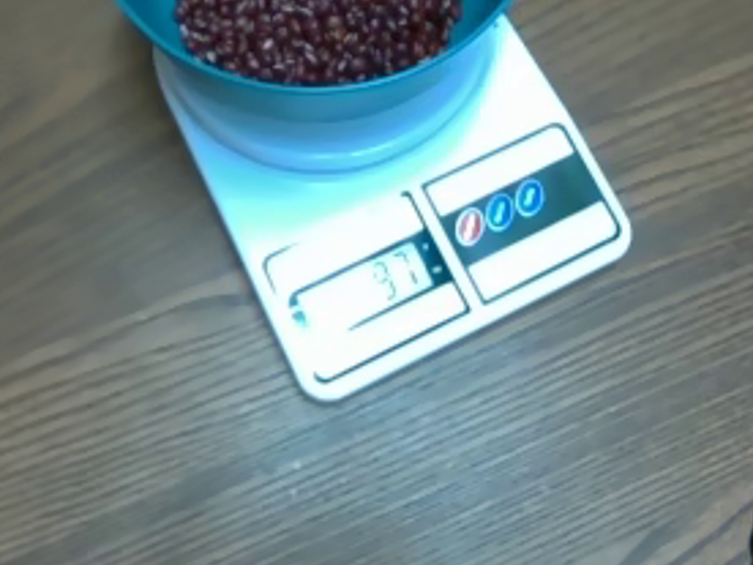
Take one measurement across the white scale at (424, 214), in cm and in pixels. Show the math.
Real size ≈ 15.0 cm
Edges: (231, 234), (547, 85)
Size in the image = sqrt((547 - 231)^2 + (234 - 85)^2) = 349 px
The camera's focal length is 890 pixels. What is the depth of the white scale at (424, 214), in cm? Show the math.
Depth = focal length * real size / size in the image = 890 * 15.0 / 349 = 38.3 cm
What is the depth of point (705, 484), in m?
0.348
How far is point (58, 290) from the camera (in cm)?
37.4
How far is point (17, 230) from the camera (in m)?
0.384
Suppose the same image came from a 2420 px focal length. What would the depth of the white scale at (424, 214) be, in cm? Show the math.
Depth = focal length * real size / size in the image = 2420 * 15.0 / 349 = 104.0 cm
